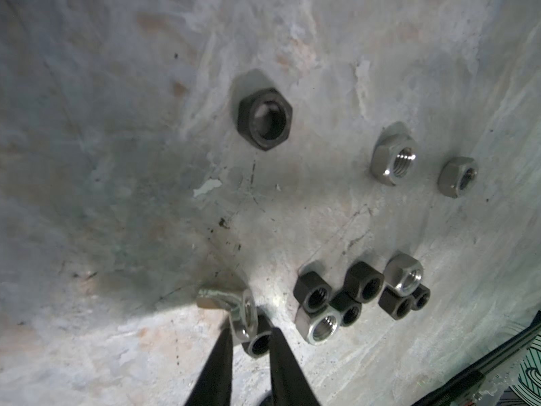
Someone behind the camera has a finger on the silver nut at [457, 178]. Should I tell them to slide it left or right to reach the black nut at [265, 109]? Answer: left
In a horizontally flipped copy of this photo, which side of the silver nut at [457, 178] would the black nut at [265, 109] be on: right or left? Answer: right
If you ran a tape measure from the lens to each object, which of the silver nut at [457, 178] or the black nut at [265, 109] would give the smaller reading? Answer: the black nut
